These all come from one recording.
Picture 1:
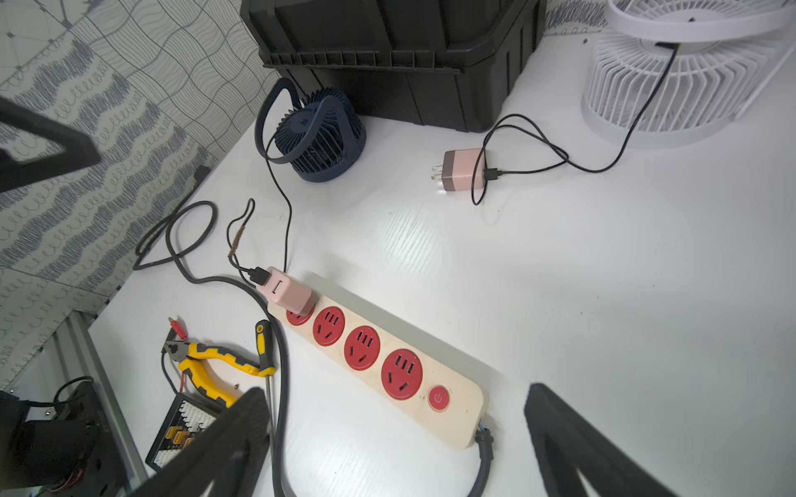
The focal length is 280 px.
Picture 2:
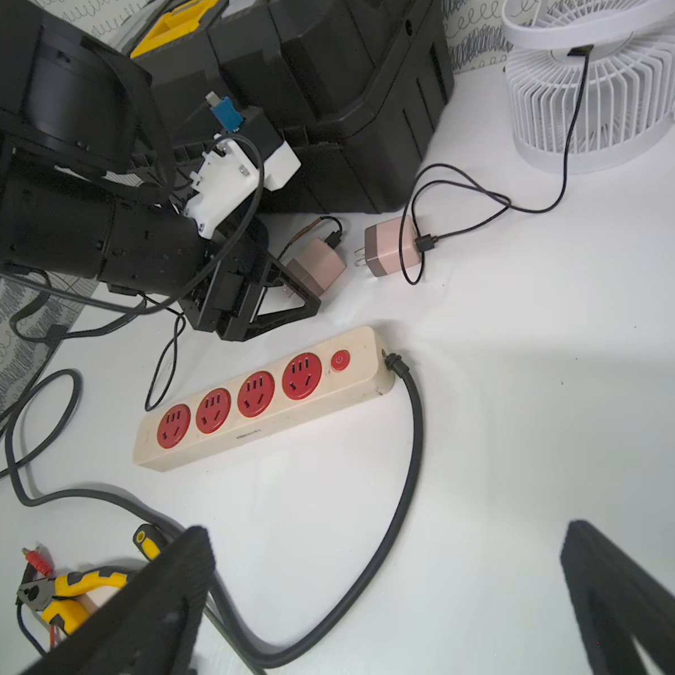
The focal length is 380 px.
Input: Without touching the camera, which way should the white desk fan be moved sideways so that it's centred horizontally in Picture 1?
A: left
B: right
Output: A
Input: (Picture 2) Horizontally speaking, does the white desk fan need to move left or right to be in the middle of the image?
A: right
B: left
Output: B
